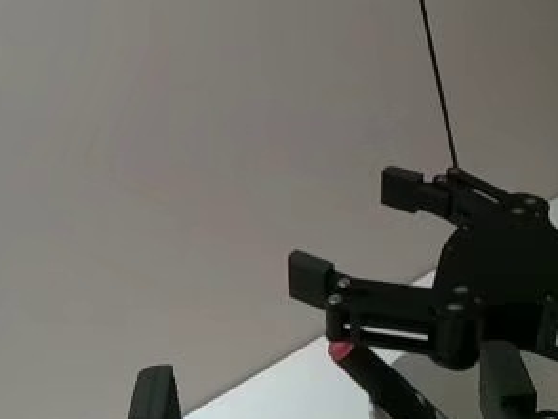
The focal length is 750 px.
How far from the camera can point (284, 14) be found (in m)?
0.499

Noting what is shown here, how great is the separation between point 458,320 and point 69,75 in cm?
29.2

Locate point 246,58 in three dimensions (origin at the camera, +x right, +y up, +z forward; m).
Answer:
(-0.022, 0.101, 0.496)

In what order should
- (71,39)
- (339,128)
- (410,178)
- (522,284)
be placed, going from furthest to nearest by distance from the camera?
(339,128)
(71,39)
(410,178)
(522,284)

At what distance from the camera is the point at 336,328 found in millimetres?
278

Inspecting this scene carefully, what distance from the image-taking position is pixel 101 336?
509mm

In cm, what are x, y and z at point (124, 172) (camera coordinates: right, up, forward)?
(-9.8, 2.4, 48.3)

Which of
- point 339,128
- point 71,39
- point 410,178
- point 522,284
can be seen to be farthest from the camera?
point 339,128

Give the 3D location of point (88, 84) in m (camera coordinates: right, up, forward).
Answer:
(-0.116, 0.076, 0.455)

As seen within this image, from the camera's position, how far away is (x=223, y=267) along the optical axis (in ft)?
1.756

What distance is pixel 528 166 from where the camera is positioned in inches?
25.35

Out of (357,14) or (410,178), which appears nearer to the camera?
(410,178)

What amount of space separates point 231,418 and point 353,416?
0.087 m

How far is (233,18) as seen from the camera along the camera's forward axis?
0.484 m

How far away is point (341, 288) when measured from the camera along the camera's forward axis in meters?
0.277

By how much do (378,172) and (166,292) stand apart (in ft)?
0.592

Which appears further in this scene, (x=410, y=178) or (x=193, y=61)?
(x=193, y=61)

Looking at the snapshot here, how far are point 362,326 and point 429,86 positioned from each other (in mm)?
338

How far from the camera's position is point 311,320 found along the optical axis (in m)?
0.582

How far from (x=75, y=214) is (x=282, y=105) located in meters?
0.156

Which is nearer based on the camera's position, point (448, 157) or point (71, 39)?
point (71, 39)

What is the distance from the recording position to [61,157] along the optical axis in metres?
0.462

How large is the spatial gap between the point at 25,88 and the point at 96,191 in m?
0.078
